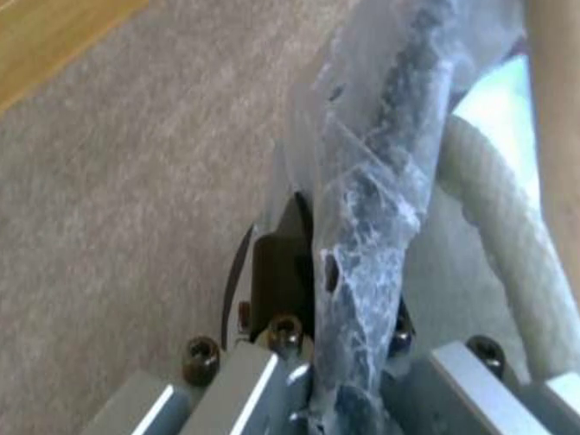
- What's the z-distance of point column 96, row 350 from the camera?
- About 359 millimetres.
- Distance of point column 305, row 52 relative to point column 106, row 91?
- About 243 millimetres.
- What distance is point column 124, row 92 from the camera at?
- About 446 millimetres.
- How far does the camera sit from point column 106, row 91?
- About 440 millimetres.
- camera to point column 122, row 175 distance pls
- About 417 millimetres.
- Please estimate how far point column 122, row 175 lies from point column 119, row 112.
- About 56 millimetres.
- Report the depth value at point column 305, row 52.
- About 541 millimetres.
- Distance of point column 119, row 112 from the lens?
- About 437 millimetres.
